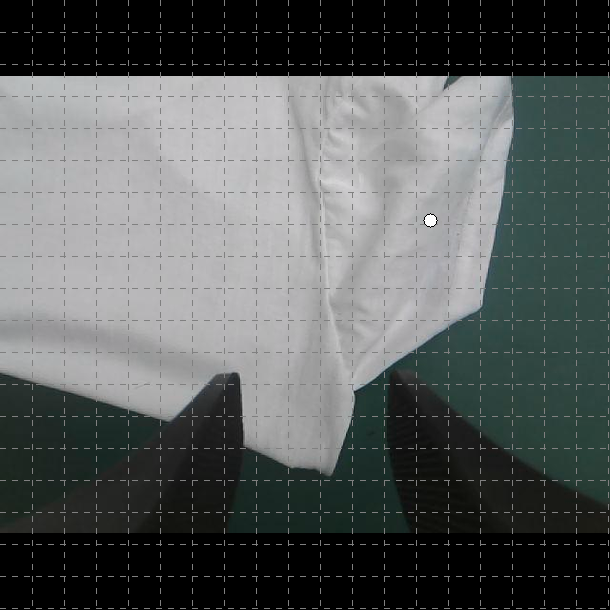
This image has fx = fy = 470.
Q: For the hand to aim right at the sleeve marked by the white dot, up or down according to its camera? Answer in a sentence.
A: Judging by the wrist camera, the tool tip reaches alignment with the sleeve marked by the white dot by moving up.
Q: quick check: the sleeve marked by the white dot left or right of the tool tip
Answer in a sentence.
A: Relative to the end effector, the sleeve marked by the white dot falls on the right.
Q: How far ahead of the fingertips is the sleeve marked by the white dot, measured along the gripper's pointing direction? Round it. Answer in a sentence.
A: Moving straight along its axis, the tool tip reaches the level of the sleeve marked by the white dot after 16 cm.
